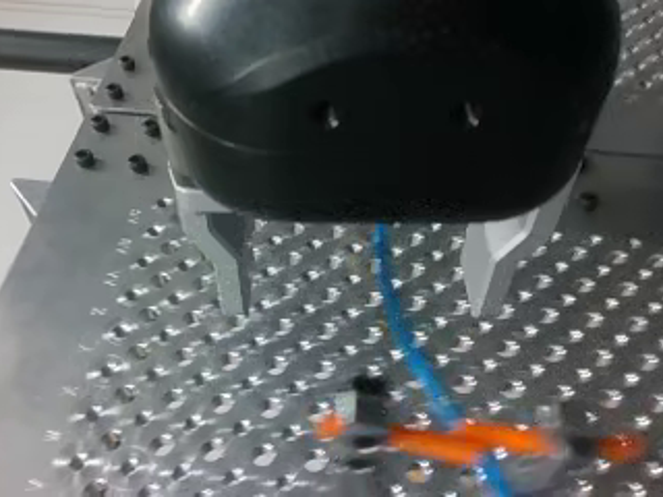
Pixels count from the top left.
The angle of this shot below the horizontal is 50°.
